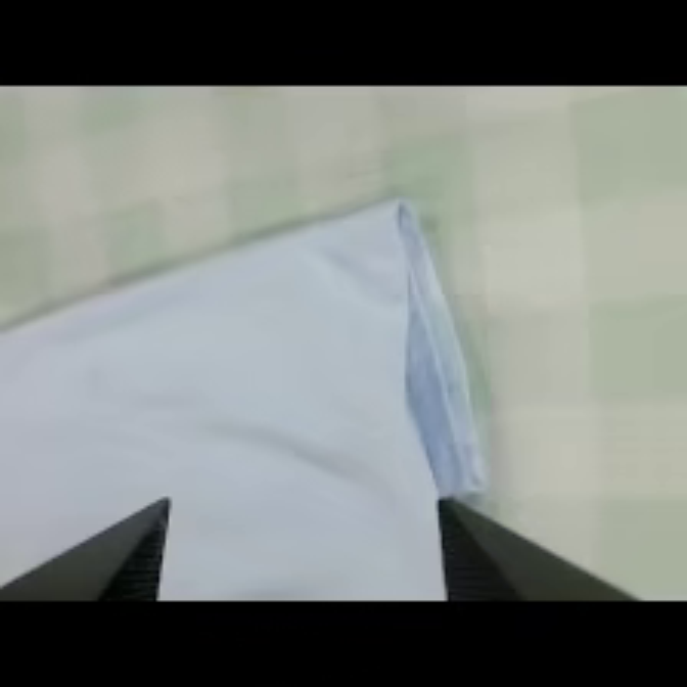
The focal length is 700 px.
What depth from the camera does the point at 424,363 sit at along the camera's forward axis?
1.055 ft

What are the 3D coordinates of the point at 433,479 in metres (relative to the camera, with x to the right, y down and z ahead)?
(0.063, 0.046, 0.326)

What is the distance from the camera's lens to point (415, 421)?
326 mm

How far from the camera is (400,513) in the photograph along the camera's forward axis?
334 millimetres

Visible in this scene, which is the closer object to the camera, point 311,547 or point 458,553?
point 458,553

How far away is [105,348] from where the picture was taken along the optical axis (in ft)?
1.287

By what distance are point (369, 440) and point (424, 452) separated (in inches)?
1.06

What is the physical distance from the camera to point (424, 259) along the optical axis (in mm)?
315

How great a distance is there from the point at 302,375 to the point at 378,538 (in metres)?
0.087

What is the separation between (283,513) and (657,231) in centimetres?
21.1

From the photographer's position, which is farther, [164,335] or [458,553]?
[164,335]

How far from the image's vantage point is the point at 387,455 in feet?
1.091

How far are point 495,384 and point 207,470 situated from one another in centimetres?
15.7

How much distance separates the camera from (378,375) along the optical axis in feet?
1.086

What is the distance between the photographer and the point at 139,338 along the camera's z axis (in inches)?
15.06

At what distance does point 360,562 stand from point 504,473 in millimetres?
84

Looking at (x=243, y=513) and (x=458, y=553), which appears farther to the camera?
(x=243, y=513)

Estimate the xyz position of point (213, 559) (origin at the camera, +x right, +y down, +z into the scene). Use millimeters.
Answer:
(-46, 96, 378)

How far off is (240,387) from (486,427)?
124 millimetres

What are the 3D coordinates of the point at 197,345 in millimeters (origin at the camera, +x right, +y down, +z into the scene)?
(-53, -19, 367)

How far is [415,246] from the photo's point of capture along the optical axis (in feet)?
1.037
